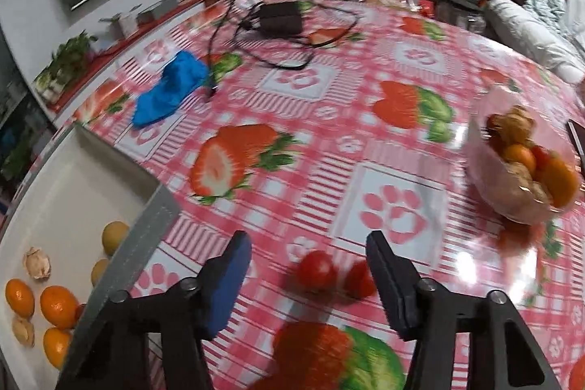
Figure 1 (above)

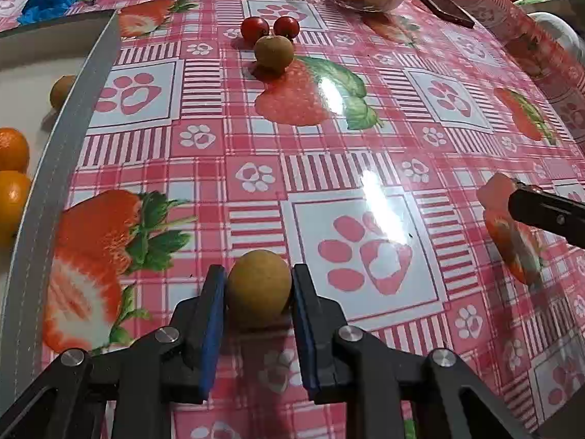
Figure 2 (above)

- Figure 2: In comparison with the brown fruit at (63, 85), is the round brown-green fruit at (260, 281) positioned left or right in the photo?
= right
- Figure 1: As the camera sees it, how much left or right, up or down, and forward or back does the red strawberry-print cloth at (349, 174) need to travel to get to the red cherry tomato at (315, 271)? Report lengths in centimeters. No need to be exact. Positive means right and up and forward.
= [-3, -5, -6]
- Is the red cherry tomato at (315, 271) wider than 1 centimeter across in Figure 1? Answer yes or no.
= yes
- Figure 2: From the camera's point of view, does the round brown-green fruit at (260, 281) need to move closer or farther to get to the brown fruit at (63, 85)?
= farther
